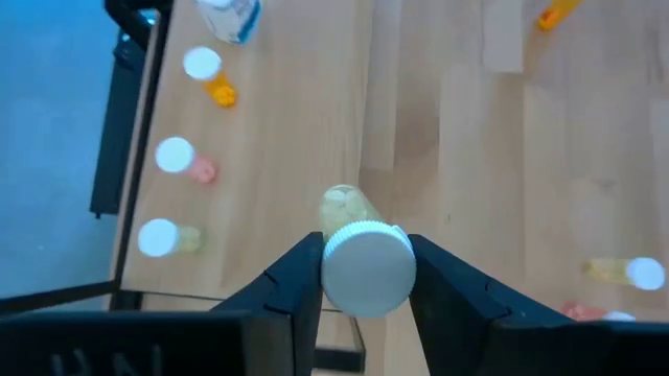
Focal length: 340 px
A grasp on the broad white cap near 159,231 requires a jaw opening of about 1.1 inches.
